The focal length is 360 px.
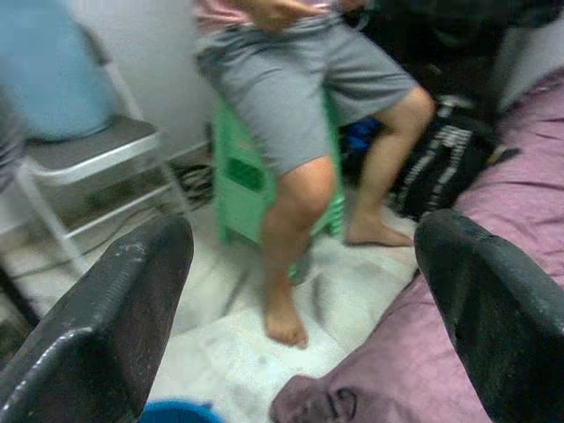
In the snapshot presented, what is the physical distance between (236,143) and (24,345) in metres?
0.976

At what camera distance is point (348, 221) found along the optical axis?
1237 millimetres

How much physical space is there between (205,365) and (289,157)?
0.558 metres

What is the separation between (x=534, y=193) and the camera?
2.153 feet

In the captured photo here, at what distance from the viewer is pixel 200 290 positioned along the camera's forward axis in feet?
3.503

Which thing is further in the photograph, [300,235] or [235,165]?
[235,165]

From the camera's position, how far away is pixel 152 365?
78mm

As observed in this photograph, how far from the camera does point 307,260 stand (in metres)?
1.169

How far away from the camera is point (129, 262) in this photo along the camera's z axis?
6.8cm

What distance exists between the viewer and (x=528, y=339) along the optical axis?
6.0cm

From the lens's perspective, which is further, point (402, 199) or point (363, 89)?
point (402, 199)

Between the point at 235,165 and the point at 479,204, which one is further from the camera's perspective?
the point at 235,165

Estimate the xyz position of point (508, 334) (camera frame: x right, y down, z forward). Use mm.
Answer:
(41, 22, 65)

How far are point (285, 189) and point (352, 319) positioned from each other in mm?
462

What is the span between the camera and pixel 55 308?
0.198 feet

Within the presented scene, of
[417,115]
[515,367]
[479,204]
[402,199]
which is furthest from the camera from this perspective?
[402,199]

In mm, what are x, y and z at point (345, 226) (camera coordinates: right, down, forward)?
(209, 45, 1236)

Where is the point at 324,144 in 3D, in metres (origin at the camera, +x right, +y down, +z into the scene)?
(0.084, -0.142, 0.748)

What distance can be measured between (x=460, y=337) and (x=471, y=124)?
3.732 feet

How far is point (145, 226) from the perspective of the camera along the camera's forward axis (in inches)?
3.29

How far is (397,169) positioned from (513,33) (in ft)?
1.587

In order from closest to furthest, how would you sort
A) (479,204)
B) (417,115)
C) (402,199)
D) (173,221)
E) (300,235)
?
(173,221)
(479,204)
(300,235)
(417,115)
(402,199)

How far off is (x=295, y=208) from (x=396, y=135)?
44.0 cm
